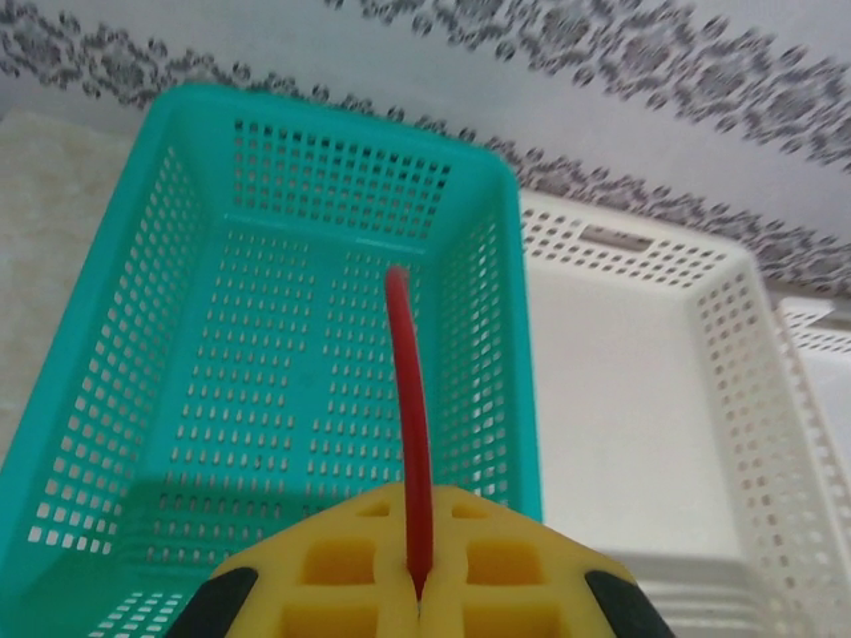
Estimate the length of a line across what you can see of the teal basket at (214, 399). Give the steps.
Real span ≈ 26.4 cm
Edge pixels: (47, 362), (529, 362)
Apparent span = 529 − 47 = 482 px
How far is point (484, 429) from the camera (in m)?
0.34
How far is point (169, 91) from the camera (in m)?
0.35
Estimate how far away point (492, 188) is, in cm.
40.8
